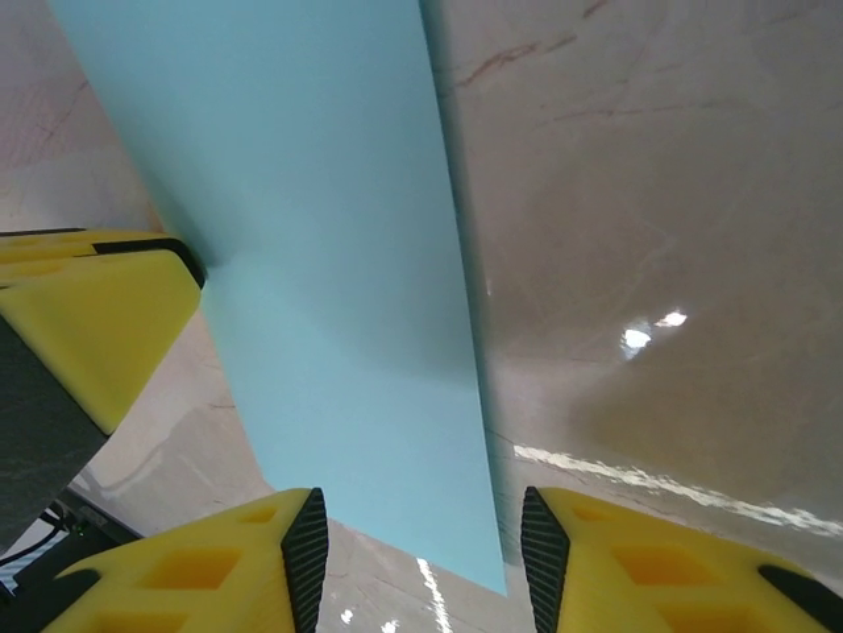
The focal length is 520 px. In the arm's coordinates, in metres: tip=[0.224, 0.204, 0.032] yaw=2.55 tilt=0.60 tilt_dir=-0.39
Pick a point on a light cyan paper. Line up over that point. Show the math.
Light cyan paper: pixel (277, 121)
Going straight down, the gripper lands at: (486, 433)
Offset right in the image ≈ -0.048 m
Offset up in the image ≈ 0.058 m
Image right, in the arm's axes = (cos(yaw), sin(yaw)) = (cos(2.55), sin(2.55)) = (-0.830, 0.558)
Image up, in the arm's axes = (-sin(yaw), cos(yaw)) = (-0.558, -0.830)
Move = offset right · image right + offset up · image up = -0.048 · (-0.830, 0.558) + 0.058 · (-0.558, -0.830) = (0.007, -0.075) m
Target = tip + move = (0.224, 0.204) + (0.007, -0.075) = (0.231, 0.129) m
Length of the move = √(0.007² + (-0.075)²) = 0.075 m
Lined up before the move (within 0.02 m)? 0.075 ≥ 0.02, so no
